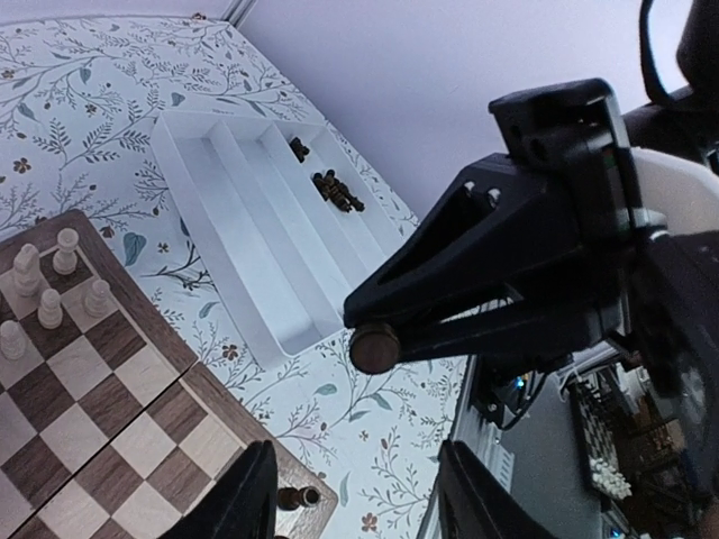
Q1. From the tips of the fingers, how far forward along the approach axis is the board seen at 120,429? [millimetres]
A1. Close to 55 mm.

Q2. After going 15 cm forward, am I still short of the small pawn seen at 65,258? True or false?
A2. False

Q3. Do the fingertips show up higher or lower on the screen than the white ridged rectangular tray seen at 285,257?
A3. In the photo, the fingertips appear lower than the white ridged rectangular tray seen at 285,257.

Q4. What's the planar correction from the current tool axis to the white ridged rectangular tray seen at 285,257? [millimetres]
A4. The gripper should go 69 mm to the left and 62 mm down.

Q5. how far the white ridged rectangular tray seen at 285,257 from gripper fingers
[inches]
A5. Something like 11.1 in.

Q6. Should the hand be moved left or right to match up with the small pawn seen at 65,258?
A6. Left, I think.

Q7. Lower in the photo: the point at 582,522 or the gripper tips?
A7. In the photo, the point at 582,522 appears lower than the gripper tips.

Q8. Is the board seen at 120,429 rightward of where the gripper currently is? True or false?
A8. False

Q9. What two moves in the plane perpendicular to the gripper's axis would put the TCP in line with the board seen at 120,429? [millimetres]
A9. To center the board seen at 120,429 on the tool axis, the gripper moves 134 mm to the left and 72 mm down.

